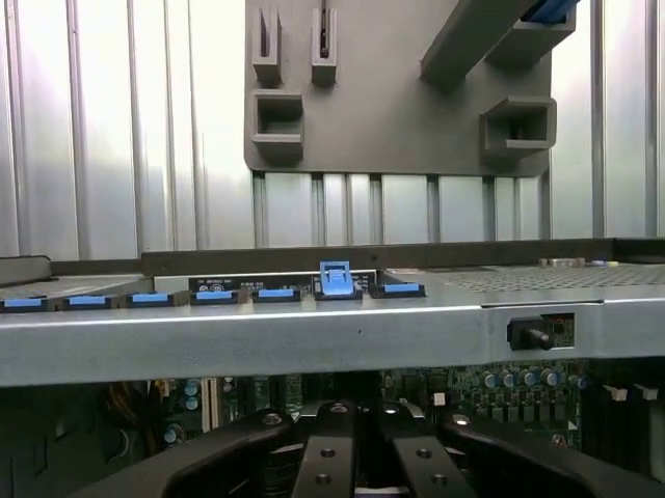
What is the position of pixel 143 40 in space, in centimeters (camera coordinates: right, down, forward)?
(-12.5, -14.3, 27.1)

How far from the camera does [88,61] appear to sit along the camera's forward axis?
269mm

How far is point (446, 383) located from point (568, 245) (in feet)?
0.401

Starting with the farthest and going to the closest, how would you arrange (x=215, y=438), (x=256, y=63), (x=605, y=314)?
(x=256, y=63) > (x=605, y=314) > (x=215, y=438)

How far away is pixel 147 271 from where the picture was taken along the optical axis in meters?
0.260

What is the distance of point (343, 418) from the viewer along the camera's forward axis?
105 mm

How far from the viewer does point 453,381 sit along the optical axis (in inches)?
10.48

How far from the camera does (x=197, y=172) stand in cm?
27.4

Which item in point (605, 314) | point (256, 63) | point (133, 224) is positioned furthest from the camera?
point (133, 224)

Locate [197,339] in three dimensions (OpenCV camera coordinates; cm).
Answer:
(-3.6, 2.3, 11.0)

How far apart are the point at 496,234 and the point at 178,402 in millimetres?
239

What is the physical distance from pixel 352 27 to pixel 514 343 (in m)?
0.240

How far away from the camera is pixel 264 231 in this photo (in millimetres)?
277

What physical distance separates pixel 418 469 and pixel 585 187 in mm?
278

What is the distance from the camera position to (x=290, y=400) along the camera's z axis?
0.262 metres

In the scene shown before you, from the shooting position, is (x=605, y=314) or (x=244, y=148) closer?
(x=605, y=314)

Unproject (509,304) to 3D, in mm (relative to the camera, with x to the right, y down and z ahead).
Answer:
(51, 14, 116)

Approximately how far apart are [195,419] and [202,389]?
2.3 centimetres

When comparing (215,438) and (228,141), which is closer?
(215,438)

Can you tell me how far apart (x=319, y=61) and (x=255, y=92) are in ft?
0.154

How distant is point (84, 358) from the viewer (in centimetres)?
10.9

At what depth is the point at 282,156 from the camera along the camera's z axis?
0.262 metres
